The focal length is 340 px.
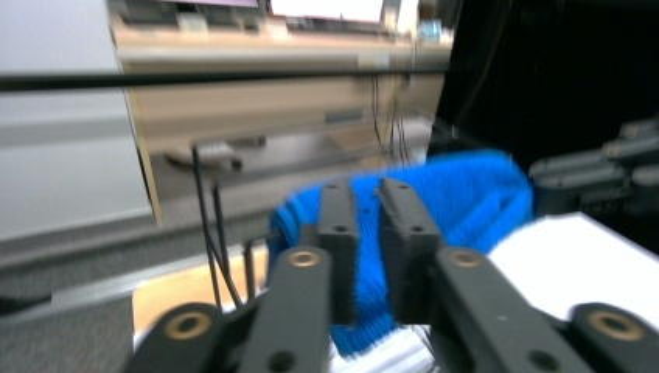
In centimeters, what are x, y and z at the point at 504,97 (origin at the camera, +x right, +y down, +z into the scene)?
(78.3, -40.3, 150.7)

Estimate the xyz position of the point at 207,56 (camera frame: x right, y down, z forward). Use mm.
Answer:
(-430, -456, 1179)

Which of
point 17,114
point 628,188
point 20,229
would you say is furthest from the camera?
point 20,229

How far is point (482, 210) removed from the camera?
183mm

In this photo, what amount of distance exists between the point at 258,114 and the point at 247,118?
0.051 meters

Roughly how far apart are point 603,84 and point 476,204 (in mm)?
1437

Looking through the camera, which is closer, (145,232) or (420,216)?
(420,216)

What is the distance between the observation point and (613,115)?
47.79 inches

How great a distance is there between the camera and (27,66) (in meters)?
0.958

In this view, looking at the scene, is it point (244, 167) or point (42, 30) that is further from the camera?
point (244, 167)

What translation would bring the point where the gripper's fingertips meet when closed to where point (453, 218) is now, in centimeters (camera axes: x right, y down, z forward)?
(5.9, 1.0, 7.5)

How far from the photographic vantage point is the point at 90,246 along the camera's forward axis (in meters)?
1.287

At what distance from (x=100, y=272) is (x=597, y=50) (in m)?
1.971

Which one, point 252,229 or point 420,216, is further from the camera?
point 252,229

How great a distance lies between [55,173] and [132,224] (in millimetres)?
335

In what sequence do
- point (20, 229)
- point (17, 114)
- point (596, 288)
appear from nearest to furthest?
1. point (596, 288)
2. point (17, 114)
3. point (20, 229)

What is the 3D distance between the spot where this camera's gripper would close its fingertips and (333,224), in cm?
3.5

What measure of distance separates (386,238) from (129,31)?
138.0cm

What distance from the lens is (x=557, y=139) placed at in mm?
1392

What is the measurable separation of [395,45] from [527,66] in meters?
0.576

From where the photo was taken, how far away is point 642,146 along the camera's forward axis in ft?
0.604

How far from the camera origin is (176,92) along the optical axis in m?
1.236

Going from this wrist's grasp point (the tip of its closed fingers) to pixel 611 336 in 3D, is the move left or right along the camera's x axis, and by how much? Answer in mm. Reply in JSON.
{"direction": "right", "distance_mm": 33}

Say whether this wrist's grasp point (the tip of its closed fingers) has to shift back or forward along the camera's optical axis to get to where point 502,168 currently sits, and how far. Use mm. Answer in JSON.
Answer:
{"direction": "forward", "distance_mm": 93}

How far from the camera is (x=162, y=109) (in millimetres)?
1242

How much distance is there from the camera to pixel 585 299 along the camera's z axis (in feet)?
1.631

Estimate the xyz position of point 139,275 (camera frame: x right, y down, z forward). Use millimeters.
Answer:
(-678, 317, 1191)
